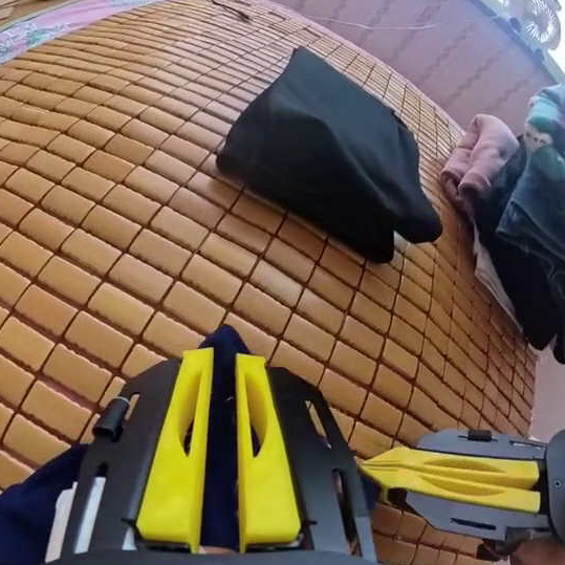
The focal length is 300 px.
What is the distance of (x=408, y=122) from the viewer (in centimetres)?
57.6

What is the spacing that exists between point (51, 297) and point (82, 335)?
0.041 meters

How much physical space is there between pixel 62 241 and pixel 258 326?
18.0 centimetres

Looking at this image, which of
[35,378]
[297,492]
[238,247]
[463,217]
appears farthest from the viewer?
[463,217]

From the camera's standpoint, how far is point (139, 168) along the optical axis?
0.851ft

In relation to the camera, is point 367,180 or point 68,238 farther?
point 367,180

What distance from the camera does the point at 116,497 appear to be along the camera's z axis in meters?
0.049

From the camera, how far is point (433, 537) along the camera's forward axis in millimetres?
233

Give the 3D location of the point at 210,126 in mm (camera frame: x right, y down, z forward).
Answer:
(-75, -186, 321)

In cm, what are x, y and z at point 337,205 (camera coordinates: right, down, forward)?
(5.5, -7.6, 29.4)

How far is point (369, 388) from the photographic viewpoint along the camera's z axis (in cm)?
26.5

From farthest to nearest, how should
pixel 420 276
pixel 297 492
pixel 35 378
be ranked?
1. pixel 420 276
2. pixel 35 378
3. pixel 297 492

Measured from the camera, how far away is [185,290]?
227 mm

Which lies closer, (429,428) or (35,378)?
(35,378)

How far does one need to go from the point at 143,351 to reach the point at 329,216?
0.714 ft

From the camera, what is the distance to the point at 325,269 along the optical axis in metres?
0.298

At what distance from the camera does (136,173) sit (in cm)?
25.5

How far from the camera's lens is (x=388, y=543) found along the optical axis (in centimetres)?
20.8

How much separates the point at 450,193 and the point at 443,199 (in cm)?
1.6

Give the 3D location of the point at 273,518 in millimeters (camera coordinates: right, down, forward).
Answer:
(0, 53, 53)

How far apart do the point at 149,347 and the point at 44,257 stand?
117 millimetres

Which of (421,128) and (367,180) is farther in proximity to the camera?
(421,128)

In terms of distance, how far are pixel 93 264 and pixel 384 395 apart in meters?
0.287
